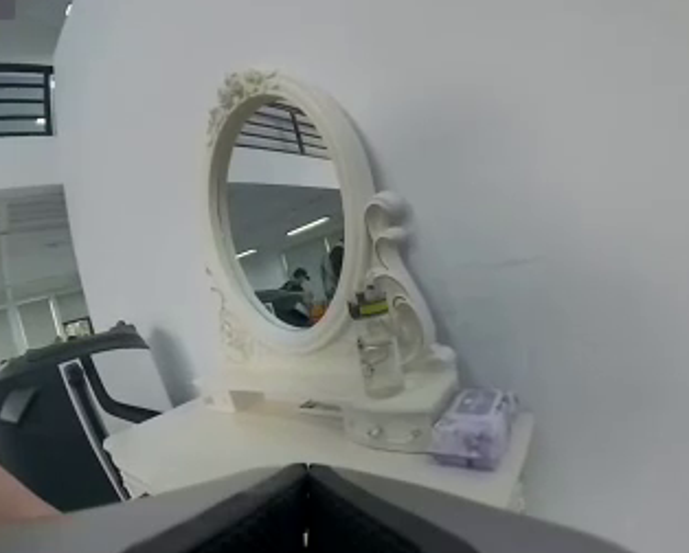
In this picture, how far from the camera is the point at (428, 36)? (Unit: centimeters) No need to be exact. 53 cm
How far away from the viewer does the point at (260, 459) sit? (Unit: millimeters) 562 mm
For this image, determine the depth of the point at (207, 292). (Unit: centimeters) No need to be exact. 104 cm
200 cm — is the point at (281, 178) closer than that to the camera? yes
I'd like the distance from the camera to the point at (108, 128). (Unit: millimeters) 1388 mm
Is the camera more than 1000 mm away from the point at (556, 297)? no
